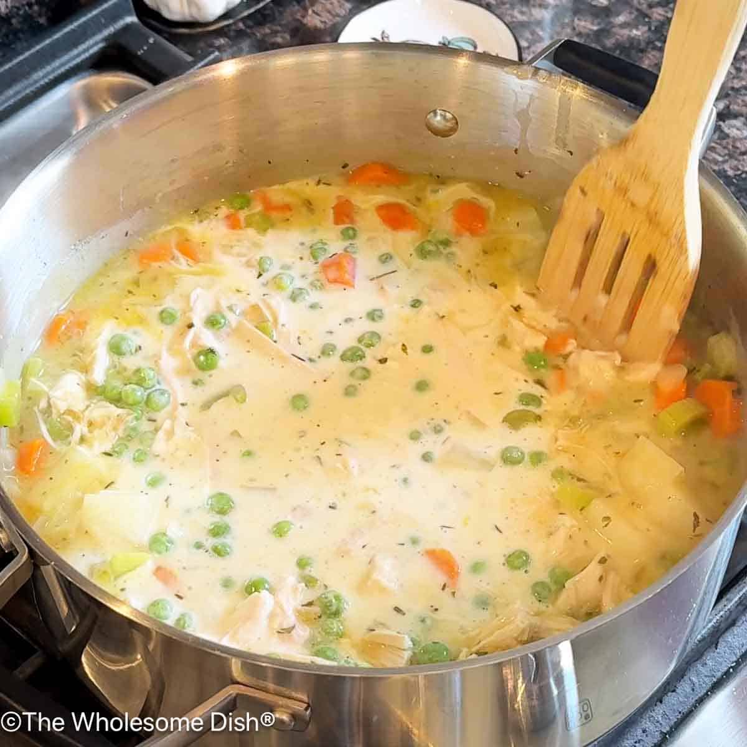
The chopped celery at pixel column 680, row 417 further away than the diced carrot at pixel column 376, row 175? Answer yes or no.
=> No.
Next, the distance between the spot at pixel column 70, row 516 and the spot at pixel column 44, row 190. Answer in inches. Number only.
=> 5.0
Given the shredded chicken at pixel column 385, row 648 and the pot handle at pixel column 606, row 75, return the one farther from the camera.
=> pot handle
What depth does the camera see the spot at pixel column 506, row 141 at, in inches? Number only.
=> 25.7
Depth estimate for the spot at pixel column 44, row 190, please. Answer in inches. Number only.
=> 23.0
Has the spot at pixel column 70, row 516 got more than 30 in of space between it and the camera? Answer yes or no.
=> No.
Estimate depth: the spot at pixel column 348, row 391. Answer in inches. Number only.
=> 23.8
